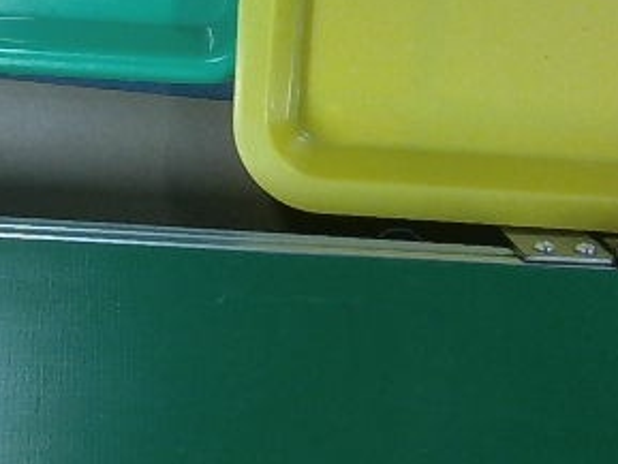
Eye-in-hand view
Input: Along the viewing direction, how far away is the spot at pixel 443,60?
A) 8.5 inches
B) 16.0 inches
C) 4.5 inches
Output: B
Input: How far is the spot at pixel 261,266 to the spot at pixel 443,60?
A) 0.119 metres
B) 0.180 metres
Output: A
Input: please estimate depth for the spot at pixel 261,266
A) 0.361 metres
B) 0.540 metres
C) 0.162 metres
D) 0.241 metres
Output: A
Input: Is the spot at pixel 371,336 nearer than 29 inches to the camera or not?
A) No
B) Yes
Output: B
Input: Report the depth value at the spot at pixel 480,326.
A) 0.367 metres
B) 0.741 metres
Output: A
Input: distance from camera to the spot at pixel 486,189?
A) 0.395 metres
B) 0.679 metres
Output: A
